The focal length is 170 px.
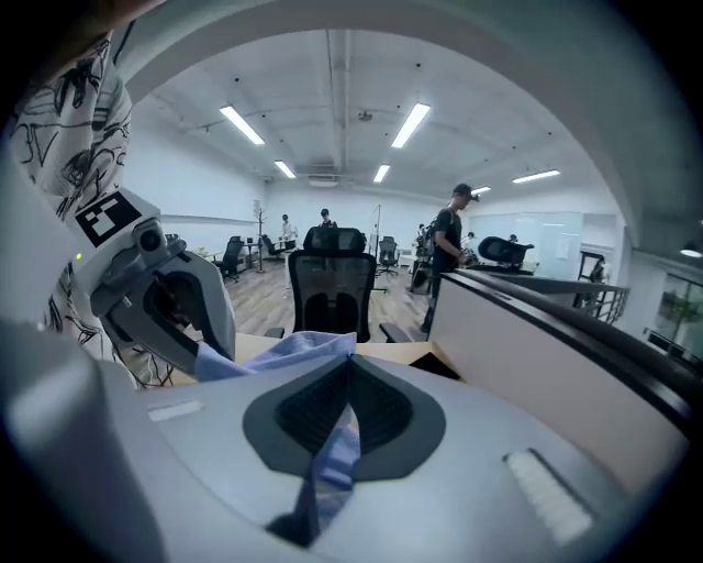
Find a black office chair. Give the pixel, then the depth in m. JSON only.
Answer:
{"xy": [330, 282], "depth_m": 0.963}

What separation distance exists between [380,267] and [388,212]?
6.264ft

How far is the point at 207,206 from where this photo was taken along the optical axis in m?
2.996

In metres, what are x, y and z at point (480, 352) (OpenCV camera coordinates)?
(0.313, 0.190, 0.325)

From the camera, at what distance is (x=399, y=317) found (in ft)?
7.630

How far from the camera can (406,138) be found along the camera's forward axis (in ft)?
7.055

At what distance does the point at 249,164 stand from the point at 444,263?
5.685m

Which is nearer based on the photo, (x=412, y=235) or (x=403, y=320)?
(x=403, y=320)

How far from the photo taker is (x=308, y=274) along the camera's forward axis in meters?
0.941

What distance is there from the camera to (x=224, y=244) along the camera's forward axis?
12.435ft

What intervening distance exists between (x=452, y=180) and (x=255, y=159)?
247.08 inches

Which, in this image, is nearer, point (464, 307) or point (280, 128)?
point (464, 307)

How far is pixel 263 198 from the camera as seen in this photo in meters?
5.151

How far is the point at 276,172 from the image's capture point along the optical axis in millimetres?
4810

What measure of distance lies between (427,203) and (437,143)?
241.4 cm

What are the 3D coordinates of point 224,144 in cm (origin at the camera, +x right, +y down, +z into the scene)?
(-309.1, -315.7, 278.7)

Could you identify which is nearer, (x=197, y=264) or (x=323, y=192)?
(x=197, y=264)

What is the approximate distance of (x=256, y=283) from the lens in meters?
3.418
